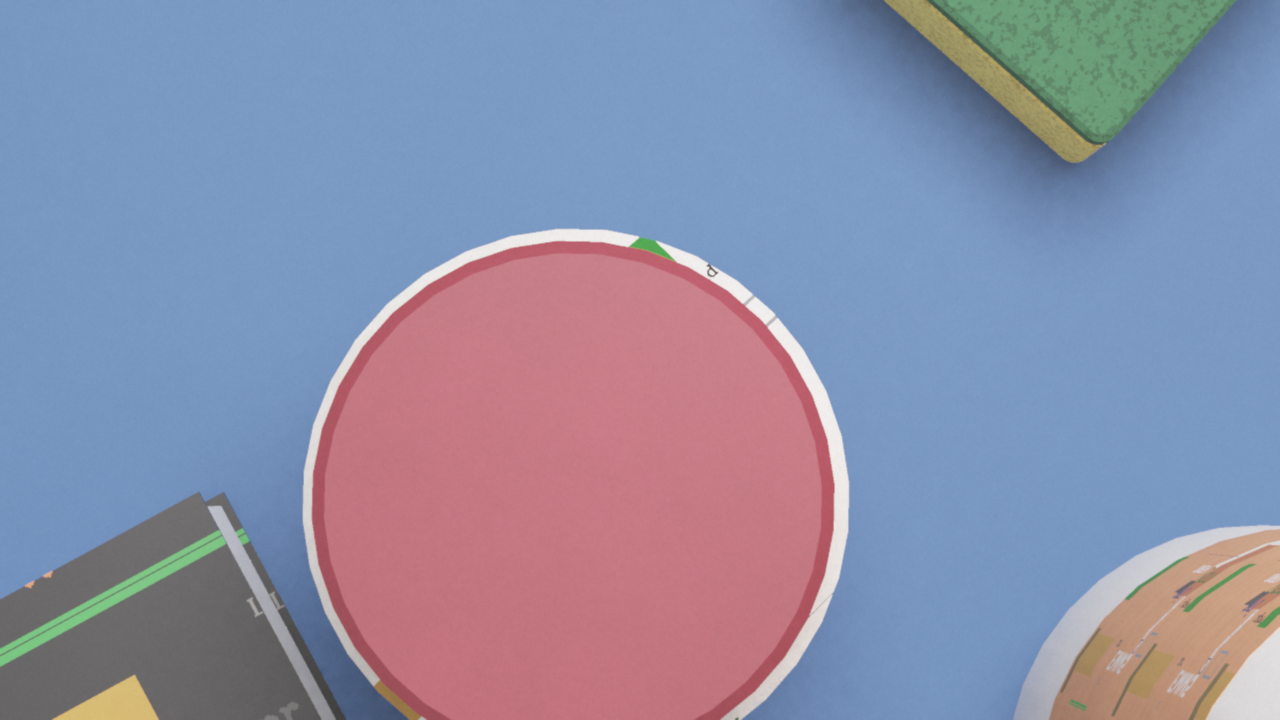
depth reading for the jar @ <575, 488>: 0.422 meters
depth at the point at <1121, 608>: 0.478 meters
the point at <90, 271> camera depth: 0.526 meters
